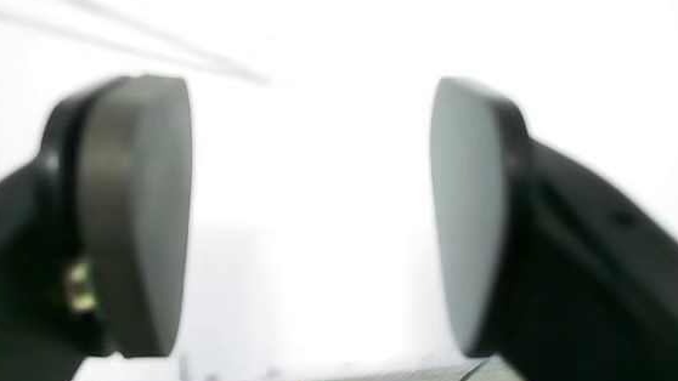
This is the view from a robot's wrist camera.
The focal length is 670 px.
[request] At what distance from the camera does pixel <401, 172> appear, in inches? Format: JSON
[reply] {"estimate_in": 7.1}
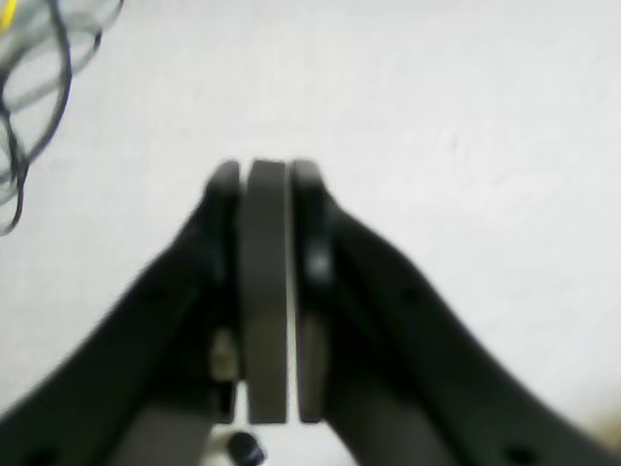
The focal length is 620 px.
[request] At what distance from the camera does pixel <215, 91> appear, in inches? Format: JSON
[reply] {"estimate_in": 21.0}
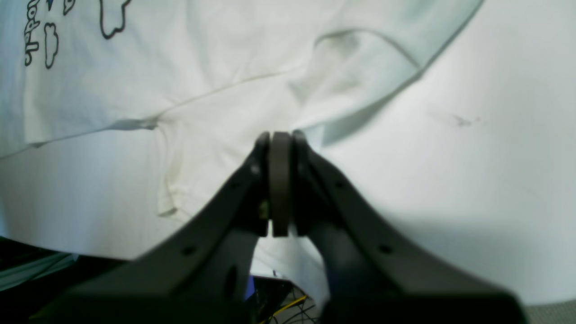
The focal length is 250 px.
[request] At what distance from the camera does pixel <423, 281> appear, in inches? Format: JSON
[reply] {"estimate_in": 1.9}
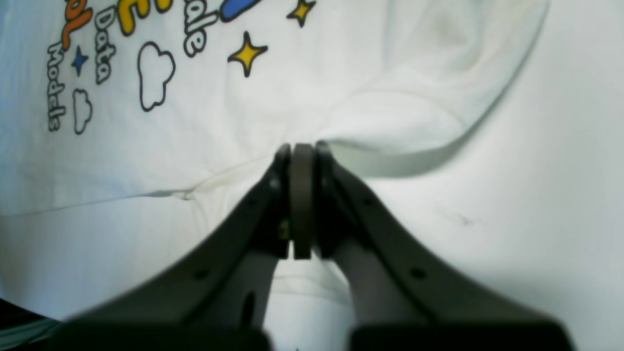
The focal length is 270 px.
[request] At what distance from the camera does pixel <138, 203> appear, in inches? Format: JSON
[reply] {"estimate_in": 10.1}
